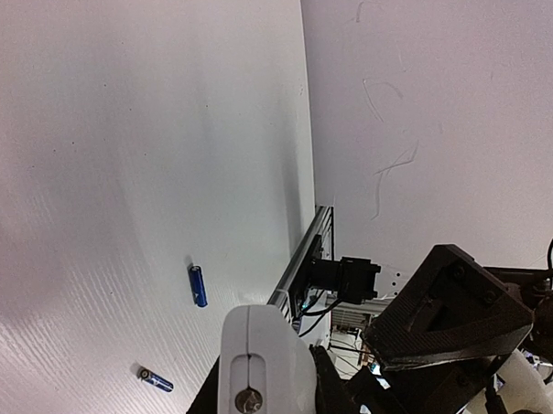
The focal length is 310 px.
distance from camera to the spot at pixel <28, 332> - 12.8 centimetres
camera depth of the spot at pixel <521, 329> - 9.7 centimetres
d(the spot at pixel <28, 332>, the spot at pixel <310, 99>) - 62.3 centimetres
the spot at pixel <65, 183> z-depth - 15.3 centimetres
